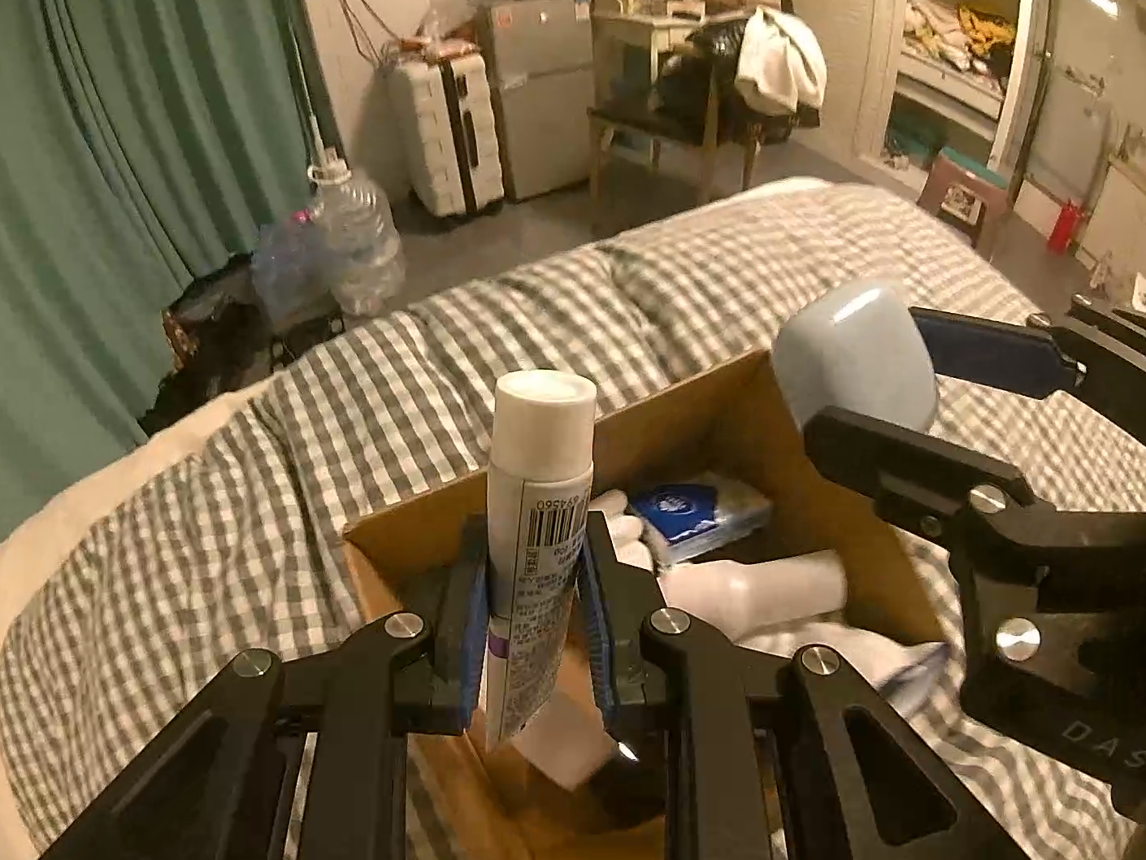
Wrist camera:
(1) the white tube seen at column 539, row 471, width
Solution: Roughly 18 millimeters
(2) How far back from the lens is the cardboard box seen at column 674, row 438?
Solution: Roughly 257 millimeters
